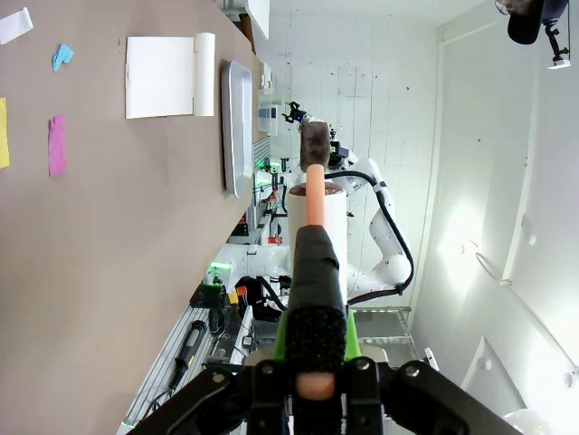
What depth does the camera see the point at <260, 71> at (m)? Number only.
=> 2.31
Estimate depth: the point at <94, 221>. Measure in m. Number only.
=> 0.30
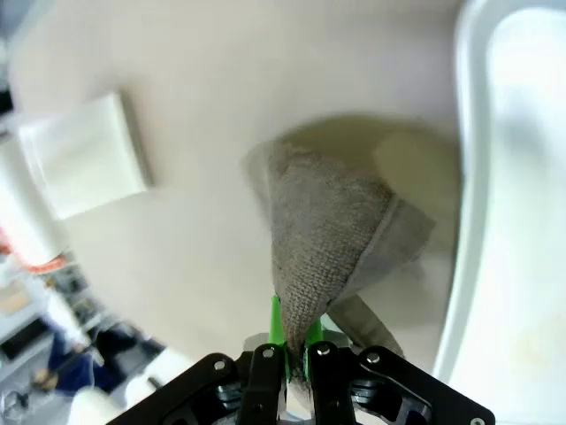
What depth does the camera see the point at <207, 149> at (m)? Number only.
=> 0.26
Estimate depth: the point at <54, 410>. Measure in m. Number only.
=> 2.71
